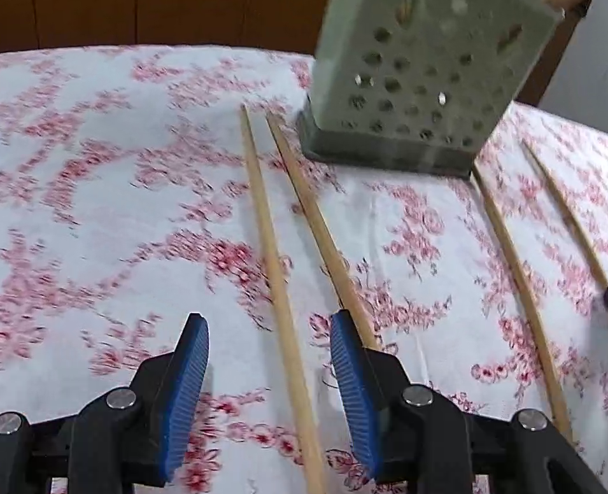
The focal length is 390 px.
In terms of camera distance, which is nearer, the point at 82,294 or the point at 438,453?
the point at 438,453

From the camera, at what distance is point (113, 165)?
0.656 feet

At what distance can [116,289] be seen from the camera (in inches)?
6.12

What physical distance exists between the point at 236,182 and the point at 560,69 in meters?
2.088

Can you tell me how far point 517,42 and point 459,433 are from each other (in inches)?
8.51

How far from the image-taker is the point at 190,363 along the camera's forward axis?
0.326 feet

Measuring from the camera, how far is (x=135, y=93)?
9.67 inches

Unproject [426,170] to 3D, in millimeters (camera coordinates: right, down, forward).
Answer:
(86, -52, 262)

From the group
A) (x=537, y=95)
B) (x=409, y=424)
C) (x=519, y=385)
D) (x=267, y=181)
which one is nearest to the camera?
(x=409, y=424)

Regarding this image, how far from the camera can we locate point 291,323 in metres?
0.166

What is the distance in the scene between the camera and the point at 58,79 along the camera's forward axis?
0.237 meters

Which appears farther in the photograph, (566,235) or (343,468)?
(566,235)

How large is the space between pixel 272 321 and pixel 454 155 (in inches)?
7.00

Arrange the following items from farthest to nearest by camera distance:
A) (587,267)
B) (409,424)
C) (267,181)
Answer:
(587,267)
(267,181)
(409,424)

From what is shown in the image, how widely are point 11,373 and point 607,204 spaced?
50.6 centimetres

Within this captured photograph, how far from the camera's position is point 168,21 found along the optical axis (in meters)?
1.134

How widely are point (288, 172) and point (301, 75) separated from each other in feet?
0.426

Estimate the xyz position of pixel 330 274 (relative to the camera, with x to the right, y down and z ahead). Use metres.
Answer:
(0.013, 0.013, 0.188)

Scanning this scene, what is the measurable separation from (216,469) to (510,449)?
0.321 feet

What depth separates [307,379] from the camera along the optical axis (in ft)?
0.500

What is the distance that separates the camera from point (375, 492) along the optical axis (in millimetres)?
127

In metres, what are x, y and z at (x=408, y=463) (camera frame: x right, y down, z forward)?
(0.022, 0.044, 0.069)

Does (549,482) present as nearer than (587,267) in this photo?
Yes
